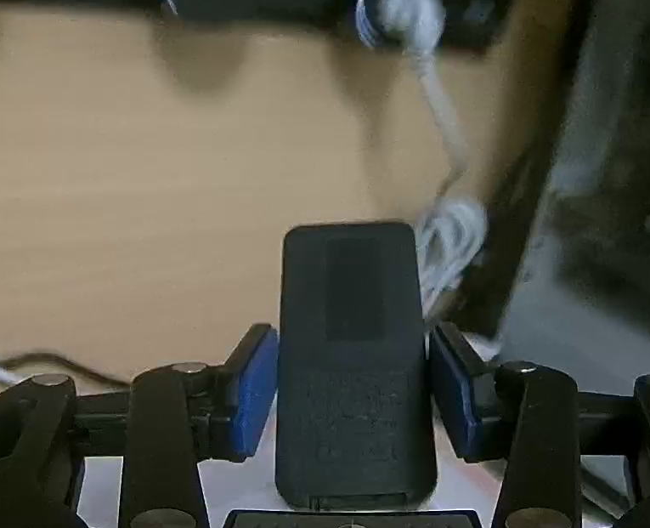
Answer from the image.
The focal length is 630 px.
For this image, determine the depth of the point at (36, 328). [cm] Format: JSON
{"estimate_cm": 37}
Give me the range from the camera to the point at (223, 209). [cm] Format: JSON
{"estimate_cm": 41}
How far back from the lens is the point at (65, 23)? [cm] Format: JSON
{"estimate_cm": 30}
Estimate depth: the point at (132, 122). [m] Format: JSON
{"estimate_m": 0.35}
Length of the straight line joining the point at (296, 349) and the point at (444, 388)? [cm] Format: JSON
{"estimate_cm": 3}
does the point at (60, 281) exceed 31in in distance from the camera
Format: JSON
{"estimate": false}
